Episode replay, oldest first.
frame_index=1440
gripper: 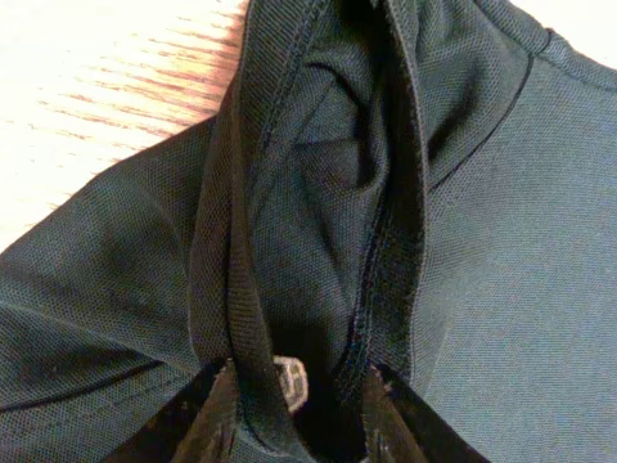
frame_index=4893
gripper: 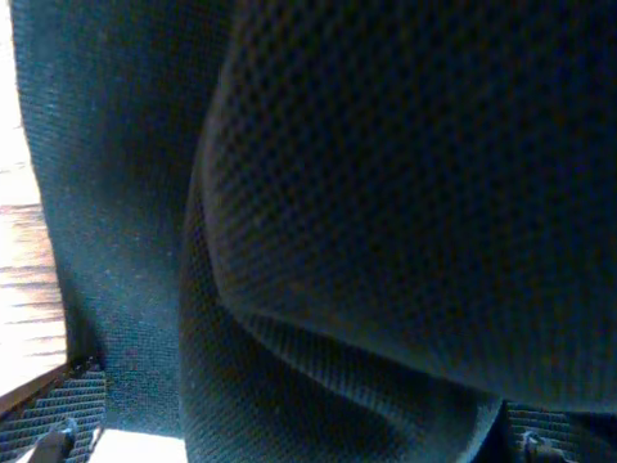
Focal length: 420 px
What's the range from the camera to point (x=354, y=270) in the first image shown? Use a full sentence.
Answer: Point (x=354, y=270) in the first image shown is at a depth of 4.7 inches.
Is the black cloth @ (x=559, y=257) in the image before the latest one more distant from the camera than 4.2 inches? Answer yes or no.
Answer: yes
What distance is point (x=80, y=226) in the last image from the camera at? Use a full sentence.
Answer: Along the camera's viewing axis, point (x=80, y=226) in the last image is 3.3 inches out.
